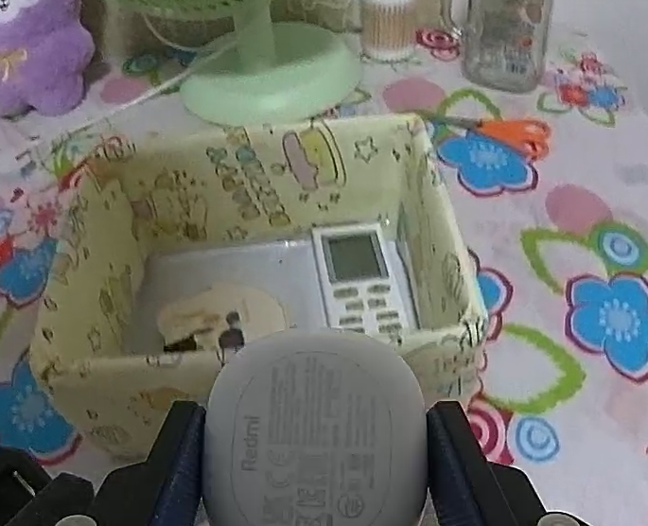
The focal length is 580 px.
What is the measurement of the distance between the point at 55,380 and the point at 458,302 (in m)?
0.174

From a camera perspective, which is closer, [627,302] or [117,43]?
[627,302]

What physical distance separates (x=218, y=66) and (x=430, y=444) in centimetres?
48.4

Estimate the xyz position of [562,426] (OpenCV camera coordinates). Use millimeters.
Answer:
(131, 89, 293)

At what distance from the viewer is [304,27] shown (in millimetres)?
565

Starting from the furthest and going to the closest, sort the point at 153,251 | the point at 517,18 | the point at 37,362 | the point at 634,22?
the point at 634,22
the point at 517,18
the point at 153,251
the point at 37,362

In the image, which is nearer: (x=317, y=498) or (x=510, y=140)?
(x=317, y=498)

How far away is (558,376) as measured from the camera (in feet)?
1.029

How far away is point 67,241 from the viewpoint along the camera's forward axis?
10.78 inches

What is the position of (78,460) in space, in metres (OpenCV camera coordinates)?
(-0.138, 0.111, 0.295)

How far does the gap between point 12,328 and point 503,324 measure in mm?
325

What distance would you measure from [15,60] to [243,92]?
0.236 meters

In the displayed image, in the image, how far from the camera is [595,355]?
32.0 cm

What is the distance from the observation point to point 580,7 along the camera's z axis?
58.5cm

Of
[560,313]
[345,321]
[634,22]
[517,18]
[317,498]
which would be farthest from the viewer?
[634,22]

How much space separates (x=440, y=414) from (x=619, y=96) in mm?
514

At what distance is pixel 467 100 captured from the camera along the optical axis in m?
0.500

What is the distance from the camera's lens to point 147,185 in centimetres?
33.9

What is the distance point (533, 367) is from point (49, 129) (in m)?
0.486

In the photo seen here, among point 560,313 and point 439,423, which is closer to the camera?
point 439,423

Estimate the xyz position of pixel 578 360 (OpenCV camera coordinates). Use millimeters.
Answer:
(151, 58, 318)

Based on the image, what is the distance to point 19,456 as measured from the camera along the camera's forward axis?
0.123 m

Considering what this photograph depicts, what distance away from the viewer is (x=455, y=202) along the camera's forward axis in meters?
0.414
